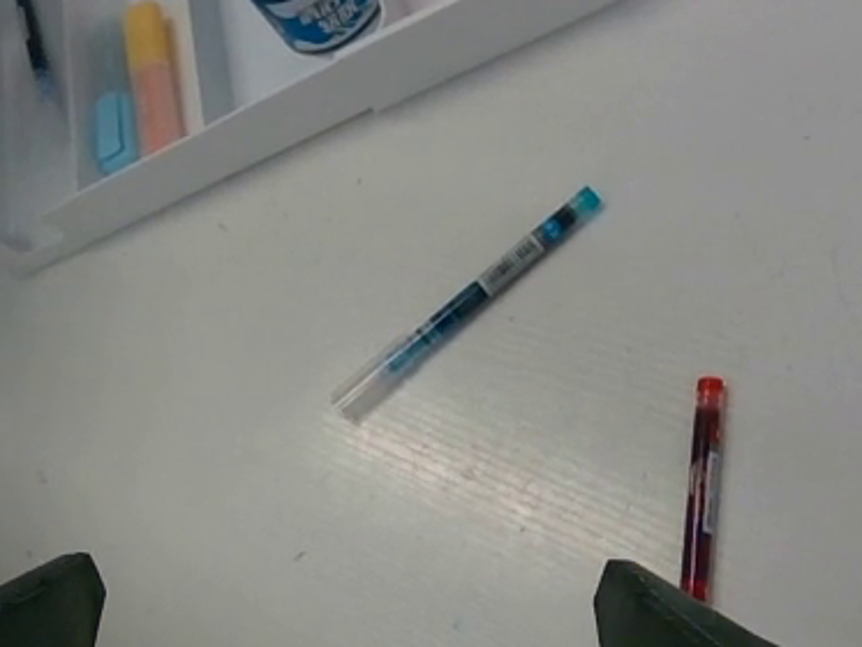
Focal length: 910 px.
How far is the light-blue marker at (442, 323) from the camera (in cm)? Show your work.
Physical span ~ 14.1 cm
Opposite edges: (340, 411), (595, 194)
Apparent span = sqrt((595 - 340)**2 + (411 - 194)**2) = 335 px
Distance from the camera = focal length * physical span / apparent span = 910 * 14.1 / 335 = 38.3 cm
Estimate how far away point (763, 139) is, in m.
0.35
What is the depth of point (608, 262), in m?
0.37
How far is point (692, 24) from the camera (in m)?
0.38
